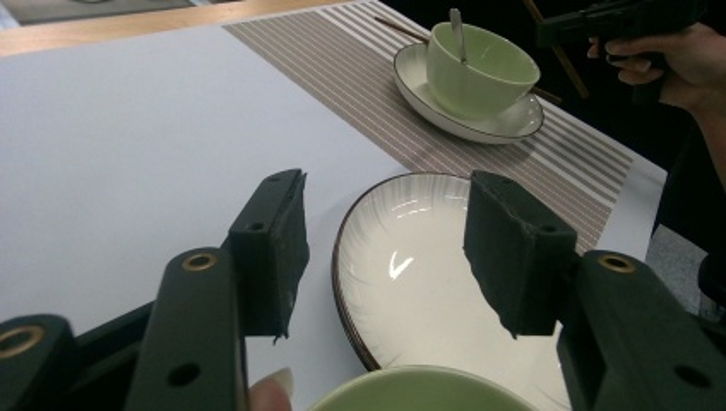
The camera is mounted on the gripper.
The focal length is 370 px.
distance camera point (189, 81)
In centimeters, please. 34.0 centimeters
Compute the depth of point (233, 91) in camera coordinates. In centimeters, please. 34.8 centimeters
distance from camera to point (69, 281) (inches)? 7.8 inches
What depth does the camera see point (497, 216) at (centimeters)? 8.9 centimeters
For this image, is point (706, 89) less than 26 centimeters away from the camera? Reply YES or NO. NO
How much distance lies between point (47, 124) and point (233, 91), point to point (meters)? 0.143 meters
